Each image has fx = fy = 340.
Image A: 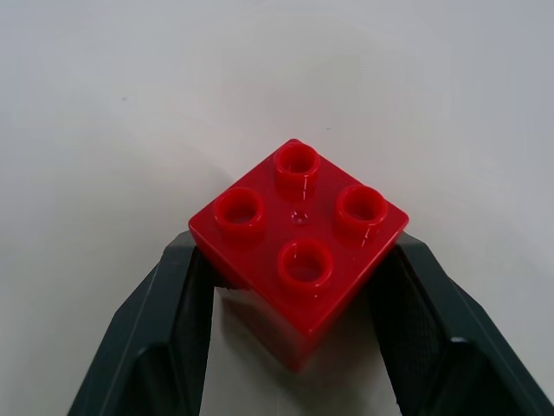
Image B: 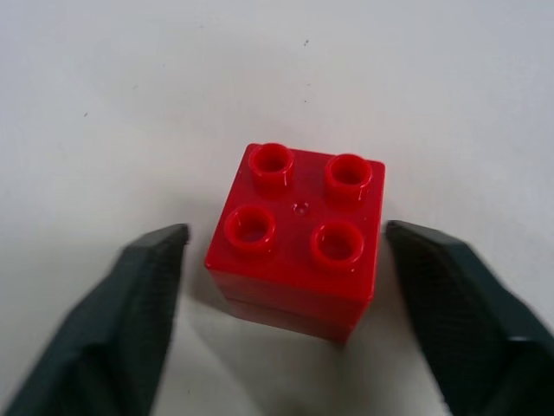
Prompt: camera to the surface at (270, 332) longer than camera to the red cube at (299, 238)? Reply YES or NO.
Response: YES

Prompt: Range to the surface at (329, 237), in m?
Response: About 0.073 m

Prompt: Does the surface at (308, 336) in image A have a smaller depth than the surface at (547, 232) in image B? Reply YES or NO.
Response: YES

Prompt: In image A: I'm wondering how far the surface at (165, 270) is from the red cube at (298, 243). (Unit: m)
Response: About 0.027 m

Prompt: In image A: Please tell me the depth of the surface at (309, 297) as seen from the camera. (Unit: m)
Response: About 0.064 m

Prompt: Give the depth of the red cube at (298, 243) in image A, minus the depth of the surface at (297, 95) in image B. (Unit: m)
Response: -0.078 m

